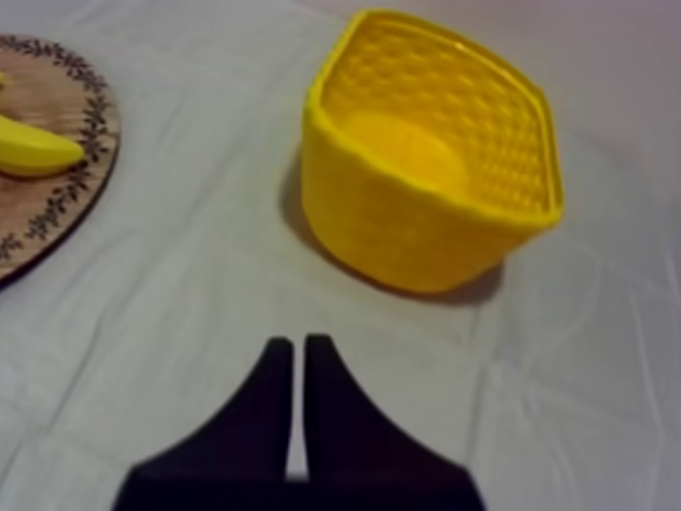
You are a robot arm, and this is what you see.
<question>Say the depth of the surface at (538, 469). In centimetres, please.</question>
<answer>32.3 centimetres.</answer>
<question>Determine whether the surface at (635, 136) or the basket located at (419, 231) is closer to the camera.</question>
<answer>The basket located at (419, 231).</answer>
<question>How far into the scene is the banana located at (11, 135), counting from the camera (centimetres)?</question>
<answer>30.4 centimetres.</answer>
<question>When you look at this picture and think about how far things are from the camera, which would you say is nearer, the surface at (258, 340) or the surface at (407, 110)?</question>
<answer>The surface at (258, 340).</answer>
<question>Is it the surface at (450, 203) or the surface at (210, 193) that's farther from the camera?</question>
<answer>The surface at (210, 193).</answer>
